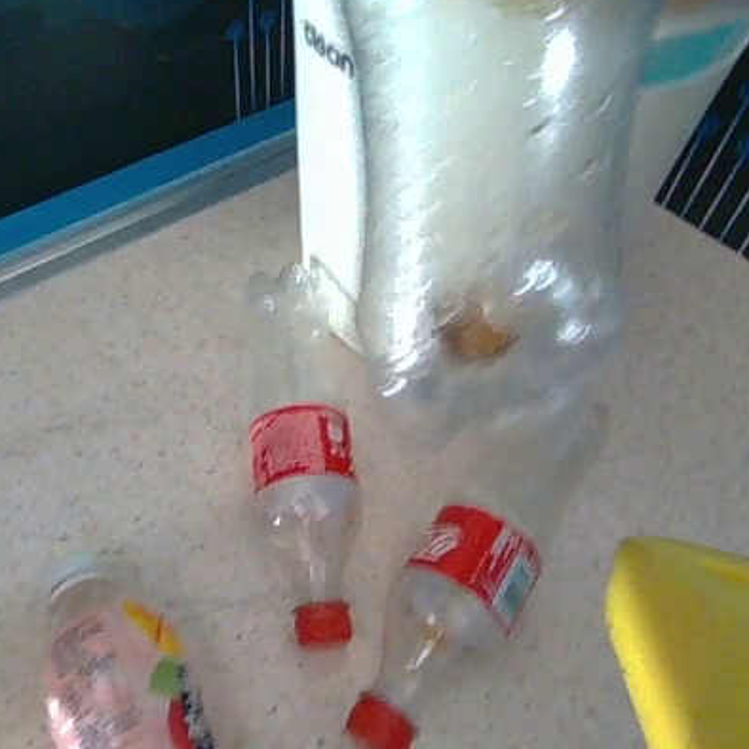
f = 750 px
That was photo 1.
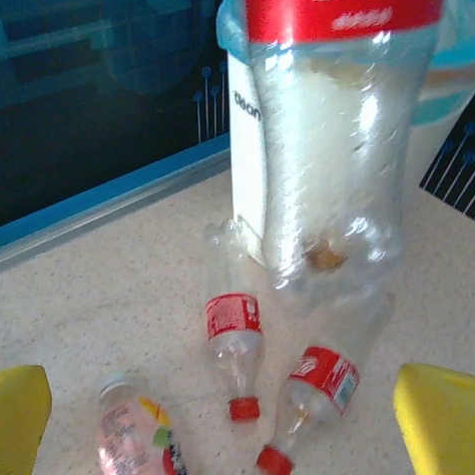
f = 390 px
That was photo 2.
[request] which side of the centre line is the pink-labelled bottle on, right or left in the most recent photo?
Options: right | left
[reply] left
